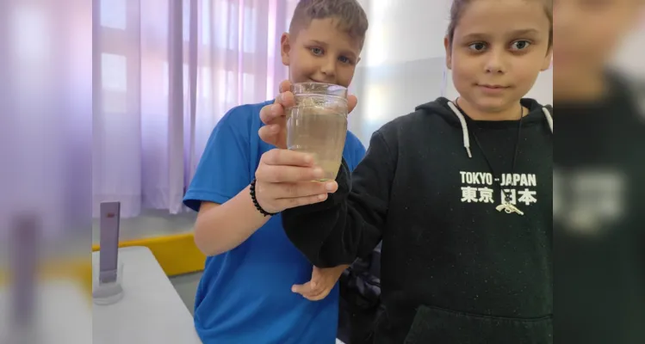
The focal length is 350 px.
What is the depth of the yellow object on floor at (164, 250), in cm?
80.8
